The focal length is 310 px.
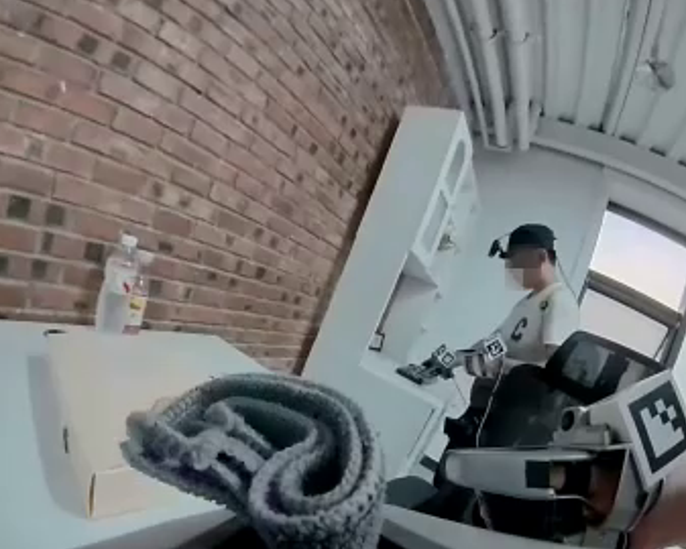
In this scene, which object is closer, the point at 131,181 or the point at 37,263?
the point at 37,263

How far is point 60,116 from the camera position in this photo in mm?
461

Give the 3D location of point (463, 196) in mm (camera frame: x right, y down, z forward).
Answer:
(671, -456, 1749)

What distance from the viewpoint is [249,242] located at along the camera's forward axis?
980 millimetres

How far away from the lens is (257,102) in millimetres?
861

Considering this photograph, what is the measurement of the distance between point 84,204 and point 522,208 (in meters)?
2.583

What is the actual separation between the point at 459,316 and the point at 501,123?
4.613ft

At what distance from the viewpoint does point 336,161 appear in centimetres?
124.0

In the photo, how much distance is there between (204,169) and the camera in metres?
0.781

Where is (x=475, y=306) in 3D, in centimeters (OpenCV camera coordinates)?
(96.0, 19.8, 218.2)

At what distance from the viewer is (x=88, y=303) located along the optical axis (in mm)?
585

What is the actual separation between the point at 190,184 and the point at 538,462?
871mm

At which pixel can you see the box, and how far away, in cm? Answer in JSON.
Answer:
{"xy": [98, 428], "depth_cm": 22.0}

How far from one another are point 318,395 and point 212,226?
86.0cm

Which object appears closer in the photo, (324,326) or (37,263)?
(37,263)

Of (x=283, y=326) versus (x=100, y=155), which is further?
(x=283, y=326)

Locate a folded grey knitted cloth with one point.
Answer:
(267, 458)

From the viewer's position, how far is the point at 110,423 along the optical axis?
9.23 inches

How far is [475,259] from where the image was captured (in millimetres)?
2283
